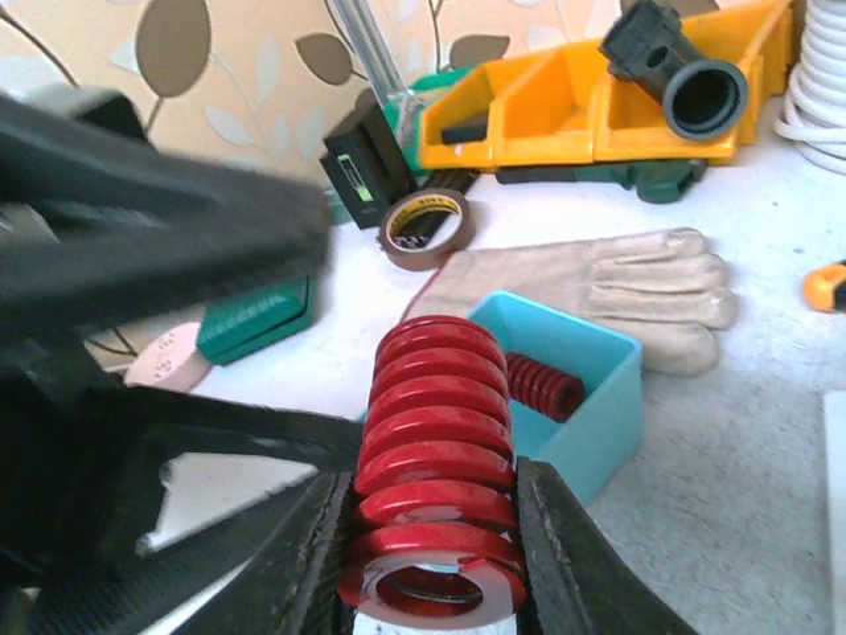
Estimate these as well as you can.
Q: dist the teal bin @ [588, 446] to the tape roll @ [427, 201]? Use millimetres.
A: Roughly 368 millimetres
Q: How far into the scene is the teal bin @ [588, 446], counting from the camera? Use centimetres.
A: Roughly 25.0 centimetres
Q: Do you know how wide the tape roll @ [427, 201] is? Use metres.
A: Roughly 0.098 metres
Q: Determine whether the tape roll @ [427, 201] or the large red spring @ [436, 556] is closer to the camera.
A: The large red spring
